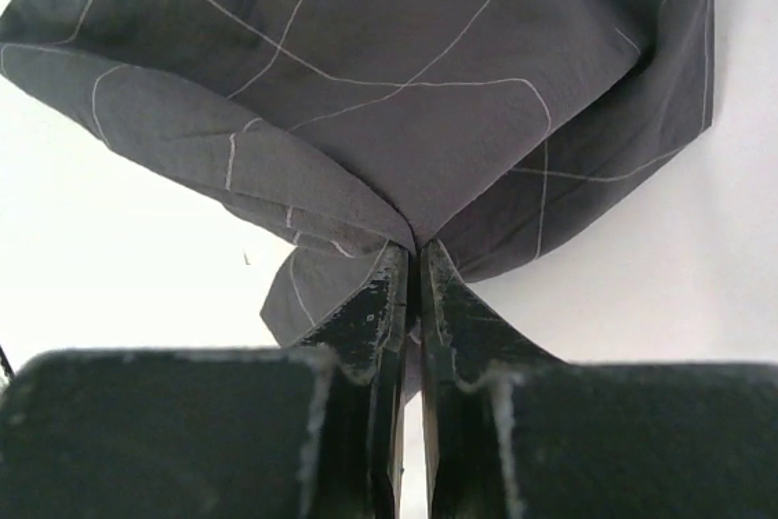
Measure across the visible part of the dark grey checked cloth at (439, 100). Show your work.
Physical span ≈ 32.6 cm
Edge pixels: (40, 100), (711, 100)
Apparent span = 711 − 40 = 671 px
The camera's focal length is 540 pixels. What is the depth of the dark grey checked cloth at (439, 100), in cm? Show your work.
Depth = focal length × physical span / apparent span = 540 × 32.6 / 671 = 26.2 cm
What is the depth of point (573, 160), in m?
0.28
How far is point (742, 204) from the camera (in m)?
0.31
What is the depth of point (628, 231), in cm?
31.1
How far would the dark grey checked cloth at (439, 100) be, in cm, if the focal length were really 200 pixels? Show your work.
Depth = focal length × physical span / apparent span = 200 × 32.6 / 671 = 9.7 cm
